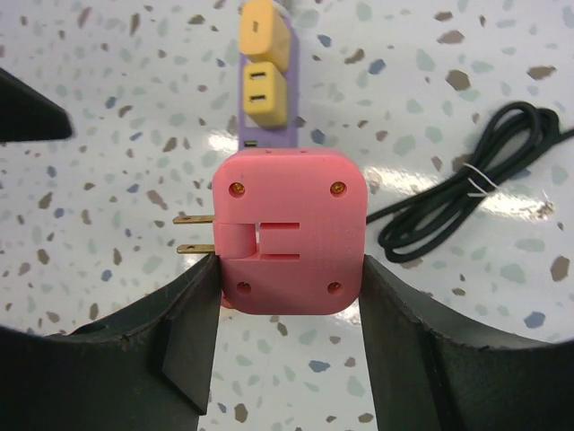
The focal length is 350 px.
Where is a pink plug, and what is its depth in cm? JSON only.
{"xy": [303, 197], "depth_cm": 12.4}
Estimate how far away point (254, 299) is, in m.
0.139
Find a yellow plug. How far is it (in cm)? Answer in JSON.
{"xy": [264, 31], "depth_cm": 27.0}
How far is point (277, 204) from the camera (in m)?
0.125
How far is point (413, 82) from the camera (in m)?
0.311
